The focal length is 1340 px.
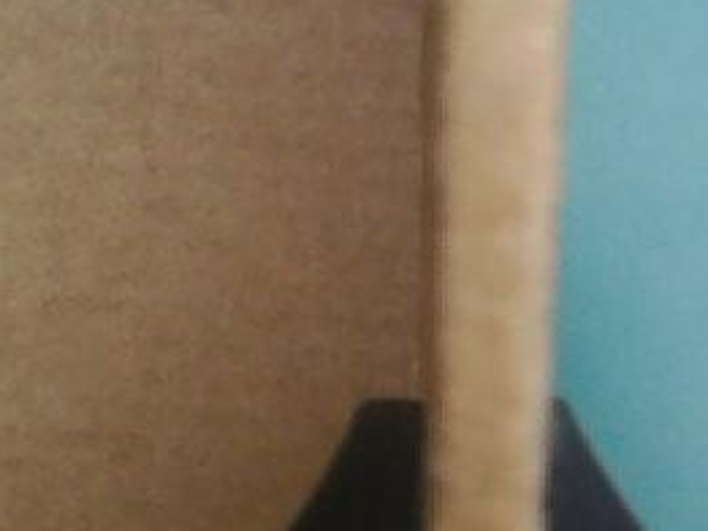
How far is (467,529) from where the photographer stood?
7.2cm

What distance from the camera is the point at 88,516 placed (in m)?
0.17

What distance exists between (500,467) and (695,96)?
0.34 metres

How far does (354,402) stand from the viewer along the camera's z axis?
164 millimetres

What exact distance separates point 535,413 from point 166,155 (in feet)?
0.32

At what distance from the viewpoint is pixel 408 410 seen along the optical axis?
11.7 centimetres

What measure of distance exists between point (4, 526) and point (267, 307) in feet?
0.14

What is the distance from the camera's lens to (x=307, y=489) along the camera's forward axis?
166 millimetres

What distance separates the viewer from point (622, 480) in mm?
377

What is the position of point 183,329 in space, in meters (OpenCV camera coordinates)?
(-0.020, 0.007, 0.164)

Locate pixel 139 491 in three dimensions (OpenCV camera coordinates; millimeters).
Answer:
(-26, 27, 168)

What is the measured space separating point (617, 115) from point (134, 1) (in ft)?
0.86

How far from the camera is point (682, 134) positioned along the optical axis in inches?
15.41

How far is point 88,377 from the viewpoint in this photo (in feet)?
0.54

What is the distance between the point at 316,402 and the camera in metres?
0.16

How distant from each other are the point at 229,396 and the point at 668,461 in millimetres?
237

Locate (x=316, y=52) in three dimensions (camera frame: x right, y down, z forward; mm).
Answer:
(-4, -25, 156)
